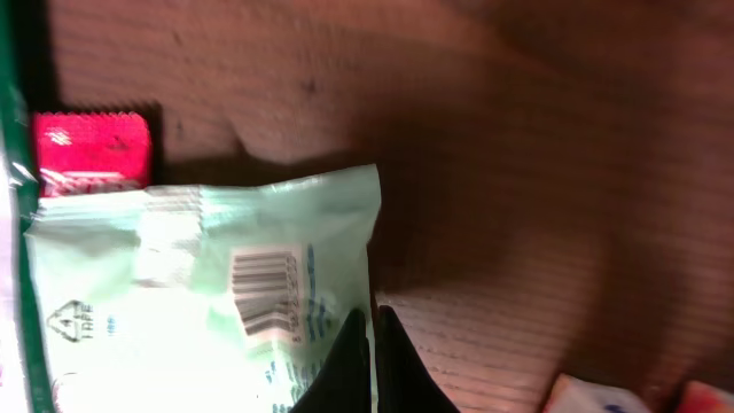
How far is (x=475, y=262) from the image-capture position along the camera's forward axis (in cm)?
10.4

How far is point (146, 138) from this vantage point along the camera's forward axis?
0.10 m

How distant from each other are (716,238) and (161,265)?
147 mm

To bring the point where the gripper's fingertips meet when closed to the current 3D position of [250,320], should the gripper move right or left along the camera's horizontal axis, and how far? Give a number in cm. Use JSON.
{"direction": "left", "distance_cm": 2.8}

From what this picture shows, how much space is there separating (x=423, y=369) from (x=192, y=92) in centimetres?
8.9

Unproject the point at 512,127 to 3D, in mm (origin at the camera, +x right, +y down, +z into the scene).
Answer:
(39, -20, 97)

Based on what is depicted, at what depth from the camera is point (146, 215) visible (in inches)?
3.78

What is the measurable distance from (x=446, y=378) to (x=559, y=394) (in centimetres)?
3.2

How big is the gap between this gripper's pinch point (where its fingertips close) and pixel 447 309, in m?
0.03

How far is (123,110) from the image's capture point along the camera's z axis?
0.334 ft

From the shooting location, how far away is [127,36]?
3.86 inches

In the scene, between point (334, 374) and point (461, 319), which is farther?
point (461, 319)

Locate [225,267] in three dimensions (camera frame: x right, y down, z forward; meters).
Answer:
(-0.035, 0.016, 0.094)

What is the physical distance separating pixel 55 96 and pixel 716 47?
172mm

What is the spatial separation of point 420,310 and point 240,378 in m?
0.05

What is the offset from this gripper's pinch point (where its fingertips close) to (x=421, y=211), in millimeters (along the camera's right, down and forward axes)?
(16, -33, 8)

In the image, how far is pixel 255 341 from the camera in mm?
94

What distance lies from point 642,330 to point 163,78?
151 millimetres

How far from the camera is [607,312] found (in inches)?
4.14

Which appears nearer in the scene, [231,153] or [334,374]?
[334,374]

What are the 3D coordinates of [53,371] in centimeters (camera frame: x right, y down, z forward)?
(-8.5, 4.6, 10.1)

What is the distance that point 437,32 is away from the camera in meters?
0.09

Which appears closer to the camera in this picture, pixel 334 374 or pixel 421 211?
pixel 334 374

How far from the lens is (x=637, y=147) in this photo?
0.316ft
